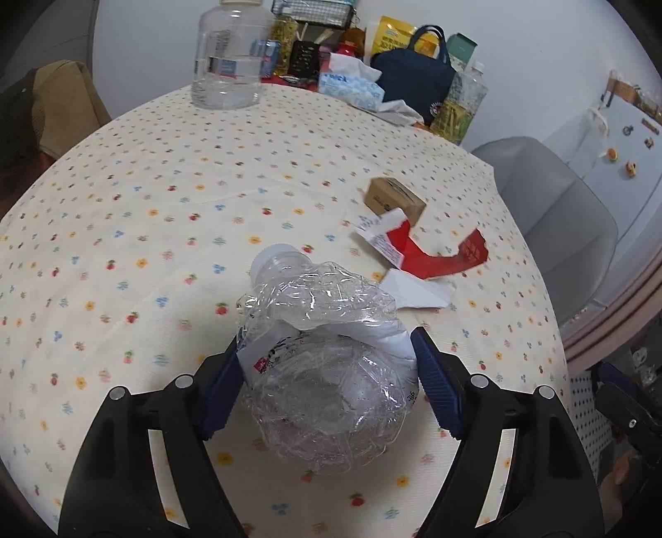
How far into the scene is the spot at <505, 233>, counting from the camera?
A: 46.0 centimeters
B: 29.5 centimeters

B

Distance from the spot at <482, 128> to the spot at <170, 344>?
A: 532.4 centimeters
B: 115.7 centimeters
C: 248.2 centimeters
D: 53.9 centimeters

B

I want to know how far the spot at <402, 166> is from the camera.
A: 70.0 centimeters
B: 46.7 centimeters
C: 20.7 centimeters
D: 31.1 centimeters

D

